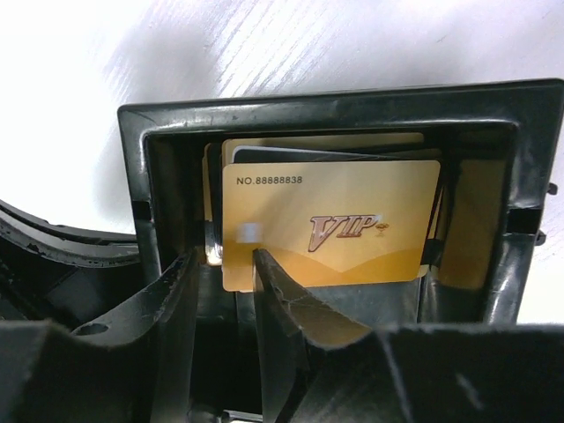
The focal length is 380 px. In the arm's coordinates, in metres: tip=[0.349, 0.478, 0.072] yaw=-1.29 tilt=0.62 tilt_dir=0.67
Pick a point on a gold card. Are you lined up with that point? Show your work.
Gold card: pixel (335, 215)
Where the gripper would land if it went straight down: (224, 255)
Gap right in the image ~ 0.041 m
Gap up in the image ~ 0.018 m
Image right, in the arm's axes = (cos(yaw), sin(yaw)) = (cos(-1.29), sin(-1.29)) = (0.277, -0.961)
Image up, in the arm's axes = (-sin(yaw), cos(yaw)) = (0.961, 0.277)
Move = gap right * image right + gap up * image up = 0.041 * (0.277, -0.961) + 0.018 * (0.961, 0.277) = (0.029, -0.034) m
New position = tip + move = (0.349, 0.478) + (0.029, -0.034) = (0.378, 0.444) m
Distance to move = sqrt(0.029**2 + (-0.034)**2) = 0.045 m
Lined up (within 0.02 m)? 0.045 >= 0.02, so no
